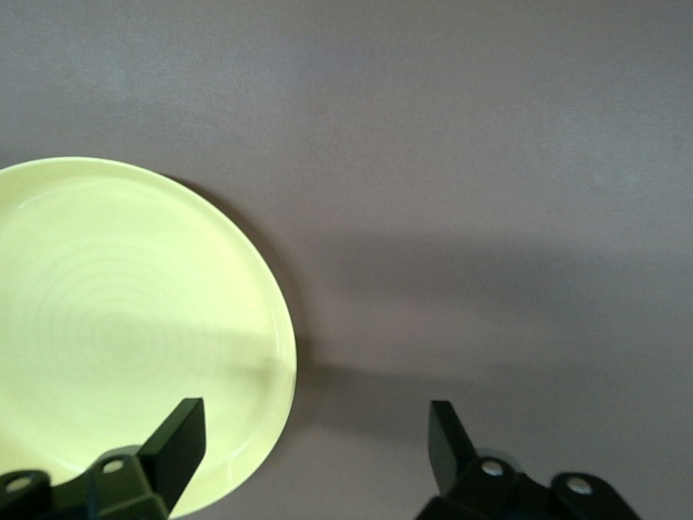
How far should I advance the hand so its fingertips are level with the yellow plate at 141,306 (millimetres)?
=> 47 millimetres.
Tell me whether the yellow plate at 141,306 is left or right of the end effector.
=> My answer: left.
